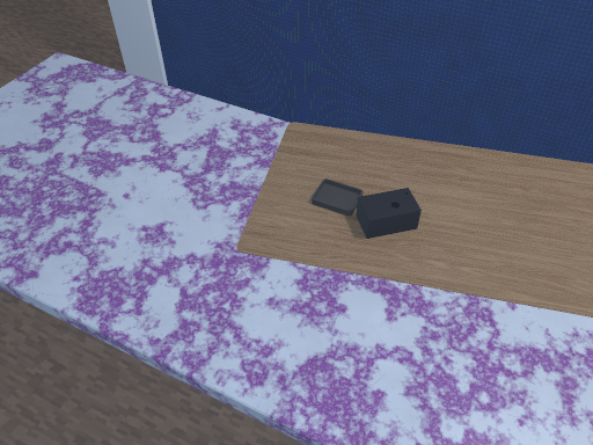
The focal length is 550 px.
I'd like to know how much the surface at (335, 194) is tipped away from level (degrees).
1
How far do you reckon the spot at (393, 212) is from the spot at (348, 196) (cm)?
10
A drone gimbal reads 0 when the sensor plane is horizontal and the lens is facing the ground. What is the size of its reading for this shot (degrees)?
44
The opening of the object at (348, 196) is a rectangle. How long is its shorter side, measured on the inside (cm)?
5
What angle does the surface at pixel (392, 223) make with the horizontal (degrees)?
90
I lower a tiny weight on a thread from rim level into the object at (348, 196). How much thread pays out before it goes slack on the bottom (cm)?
1
